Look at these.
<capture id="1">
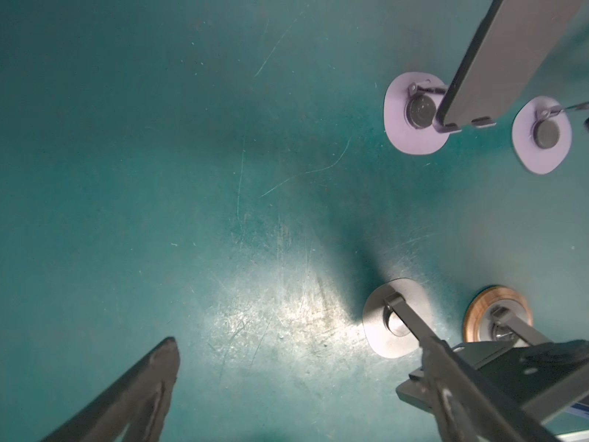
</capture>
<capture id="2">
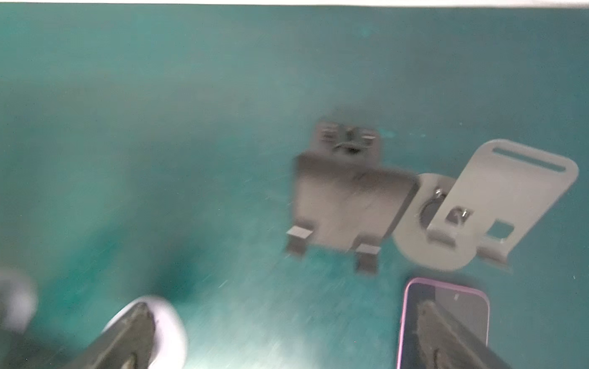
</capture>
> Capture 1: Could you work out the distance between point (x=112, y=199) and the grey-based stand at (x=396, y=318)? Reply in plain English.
distance from point (x=112, y=199) to the grey-based stand at (x=396, y=318) is roughly 30.0 cm
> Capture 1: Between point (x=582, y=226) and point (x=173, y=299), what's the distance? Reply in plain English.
The distance from point (x=582, y=226) to point (x=173, y=299) is 49.2 cm.
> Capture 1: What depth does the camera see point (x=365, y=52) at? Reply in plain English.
As far as I can tell, point (x=365, y=52) is 24.8 cm from the camera.
